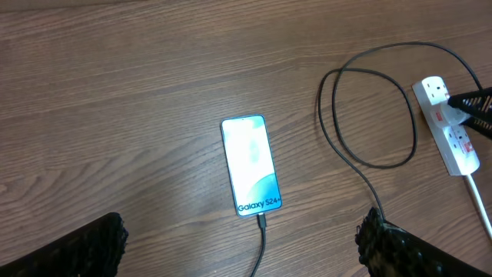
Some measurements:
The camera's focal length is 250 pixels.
What forward advance puts the fingertips level with the phone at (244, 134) (centimeters)? Format: JSON
Answer:
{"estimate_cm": 30.4}
